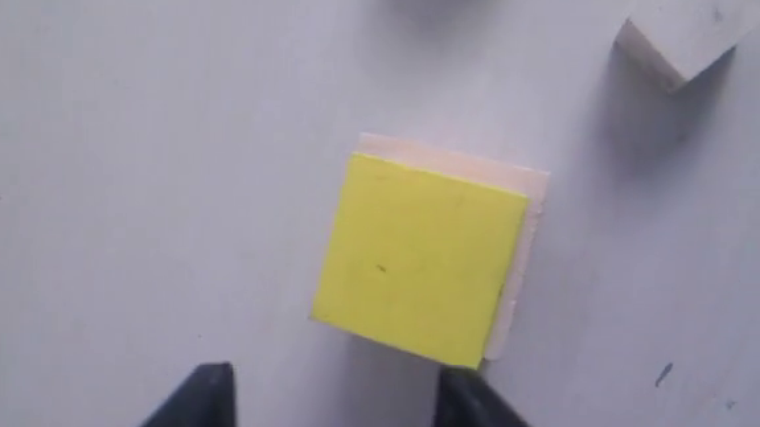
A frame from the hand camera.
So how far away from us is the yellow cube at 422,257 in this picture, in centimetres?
~21.0 cm
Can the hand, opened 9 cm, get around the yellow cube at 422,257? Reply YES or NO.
YES
